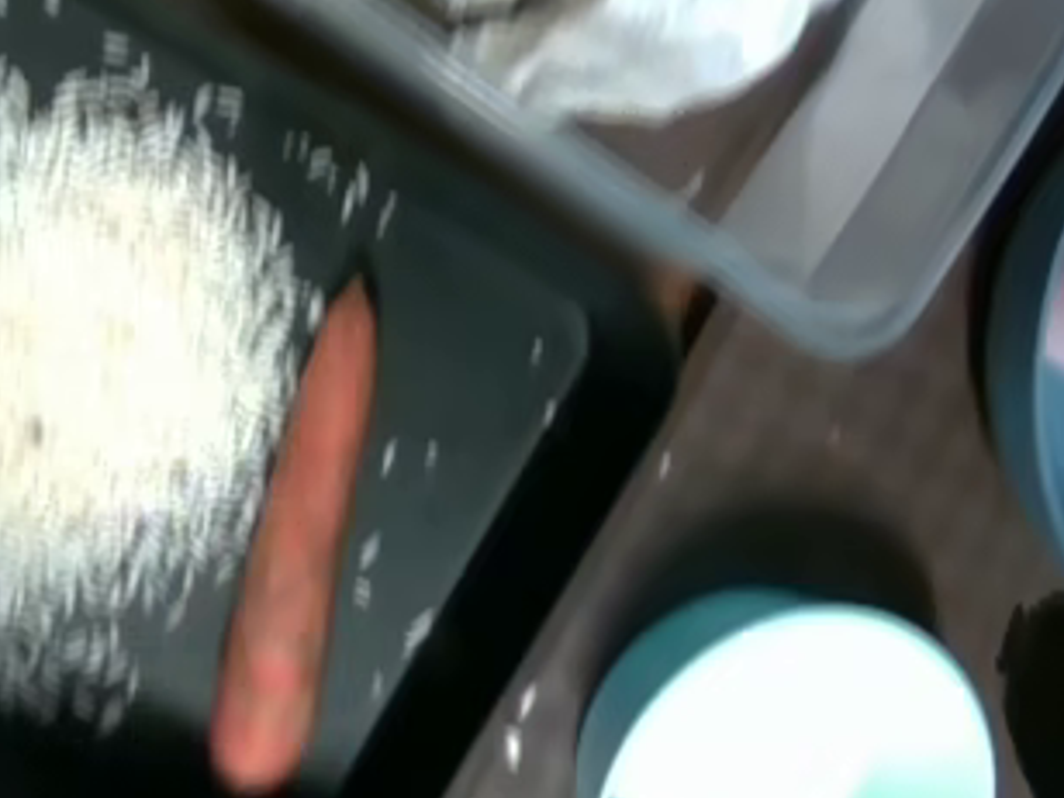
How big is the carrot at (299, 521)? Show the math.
Actual span ≈ 12.7 cm
Edges: (250, 791), (340, 298)
Span in pixels = √((340 − 250)² + (791 − 298)²) = 501 px
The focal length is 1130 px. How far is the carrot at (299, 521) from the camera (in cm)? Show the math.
Depth = focal length × actual span / span in pixels = 1130 × 12.7 / 501 = 28.6 cm
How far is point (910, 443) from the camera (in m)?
0.35
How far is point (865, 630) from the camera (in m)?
0.30
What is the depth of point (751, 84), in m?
0.33
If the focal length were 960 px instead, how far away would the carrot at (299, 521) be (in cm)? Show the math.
Depth = focal length × actual span / span in pixels = 960 × 12.7 / 501 = 24.3 cm
